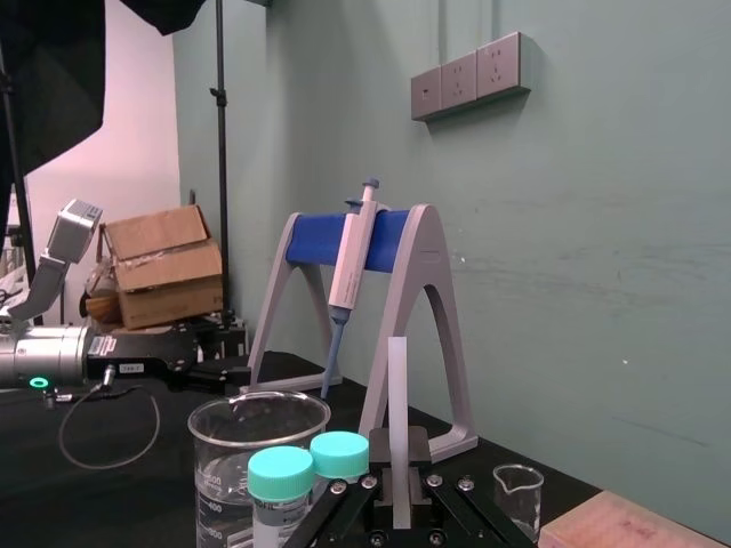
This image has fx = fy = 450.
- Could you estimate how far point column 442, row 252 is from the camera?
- Approx. 0.46 m
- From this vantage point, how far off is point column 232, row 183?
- Approx. 1.84 m
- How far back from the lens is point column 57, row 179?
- Approx. 2.20 m
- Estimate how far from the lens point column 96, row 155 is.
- Approx. 2.28 m
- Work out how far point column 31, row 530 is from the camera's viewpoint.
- Approx. 0.36 m
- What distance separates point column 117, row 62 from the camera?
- Approx. 2.30 m
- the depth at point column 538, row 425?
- Approx. 0.77 m
